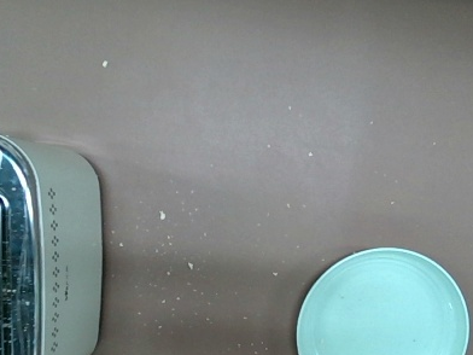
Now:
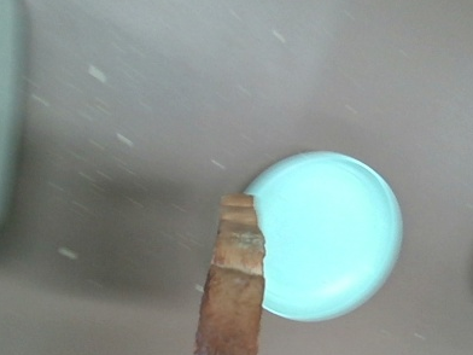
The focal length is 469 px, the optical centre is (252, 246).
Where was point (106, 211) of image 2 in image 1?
[183, 330]
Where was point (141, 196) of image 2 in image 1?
[212, 312]
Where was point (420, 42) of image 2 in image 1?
[448, 131]
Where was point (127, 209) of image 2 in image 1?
[201, 326]
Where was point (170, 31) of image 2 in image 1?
[217, 171]
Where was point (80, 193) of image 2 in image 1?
[159, 317]
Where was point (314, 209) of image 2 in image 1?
[376, 302]
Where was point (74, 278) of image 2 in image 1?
out of view
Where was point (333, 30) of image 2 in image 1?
[360, 139]
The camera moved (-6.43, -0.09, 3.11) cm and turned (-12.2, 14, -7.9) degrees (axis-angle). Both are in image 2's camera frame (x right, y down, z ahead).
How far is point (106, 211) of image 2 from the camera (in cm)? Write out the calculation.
In image 1: (183, 330)
Lens distortion: small
With the camera's turn undone = (183, 330) rotated by (12.2, -14, 7.9) degrees = (56, 212)
Shift in x = 56 - 106 = -50 px
Pixels from centre = 56 - 252 = -196 px
Depth = (focal length × move right - pixels from centre × move ahead) / shift = (469 × (-6.43) - (-196) × 3.11) / (-50) = (-3015.67 - (-609.56)) / (-50) = -2406.11 / (-50) = 48.1 cm
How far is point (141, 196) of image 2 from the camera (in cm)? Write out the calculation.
In image 1: (212, 312)
Lens distortion: small
With the camera's turn undone = (212, 312) rotated by (12.2, -14, 7.9) degrees = (90, 198)
Shift in x = 90 - 141 = -51 px
Pixels from centre = 90 - 252 = -162 px
Depth = (focal length × move right - pixels from centre × move ahead) / shift = (469 × (-6.43) - (-162) × 3.11) / (-51) = (-3015.67 - (-503.82)) / (-51) = -2511.85 / (-51) = 49.3 cm
